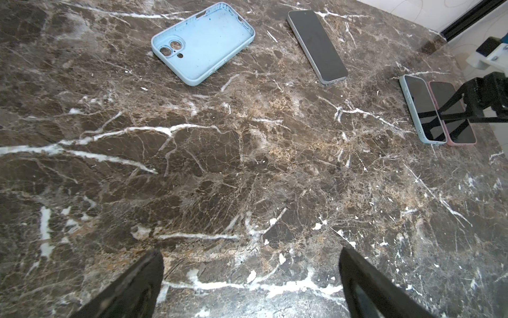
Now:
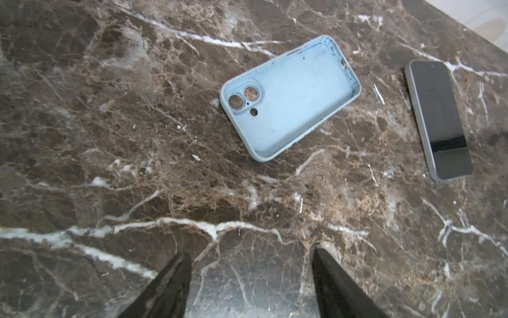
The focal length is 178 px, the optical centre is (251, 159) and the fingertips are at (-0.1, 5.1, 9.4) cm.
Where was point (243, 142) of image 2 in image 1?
[176, 74]
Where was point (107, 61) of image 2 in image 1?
[60, 36]
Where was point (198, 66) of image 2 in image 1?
[131, 32]
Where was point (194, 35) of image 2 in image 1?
[123, 13]
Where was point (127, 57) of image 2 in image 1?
[75, 32]
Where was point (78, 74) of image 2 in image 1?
[40, 46]
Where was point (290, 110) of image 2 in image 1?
[207, 51]
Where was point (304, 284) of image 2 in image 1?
[243, 155]
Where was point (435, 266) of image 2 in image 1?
[335, 135]
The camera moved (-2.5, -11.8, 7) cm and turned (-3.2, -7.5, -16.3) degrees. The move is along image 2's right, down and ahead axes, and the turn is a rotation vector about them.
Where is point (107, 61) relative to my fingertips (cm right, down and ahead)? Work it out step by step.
In image 1: (60, 36)
Lens distortion: small
Corrected for the turn = (60, 36) rotated by (3.2, 7.5, 16.3) degrees = (136, -8)
Parallax in y = -8 - 61 = -69 px
Pixels from centre = -8 - 159 = -167 px
Depth = (focal length × move down - pixels from centre × move ahead) / parallax = (178 × (-11.8) - (-167) × 7) / (-69) = (-2100.4 - (-1169)) / (-69) = -931.4 / (-69) = 13.5 cm
Right of the camera ≈ -10.9 cm
Down from the camera ≈ -6.9 cm
Offset = (right, down, depth) - fingertips = (-10.9, -6.9, 13.5) - (-0.1, 5.1, 9.4) = (-10.8, -12.0, 4.1) cm
If I closed now, would that point be between the fingertips? no
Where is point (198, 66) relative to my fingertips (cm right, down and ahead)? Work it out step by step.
In image 1: (131, 32)
Lens distortion: small, but non-square pixels can throw off triangulation
Estimated depth ≈ 16.3 cm
Right of the camera ≈ -4.9 cm
Down from the camera ≈ -7.9 cm
Offset = (right, down, depth) - fingertips = (-4.9, -7.9, 16.3) - (-0.1, 5.1, 9.4) = (-4.8, -13.0, 6.9) cm
If I closed now, would that point be between the fingertips? no
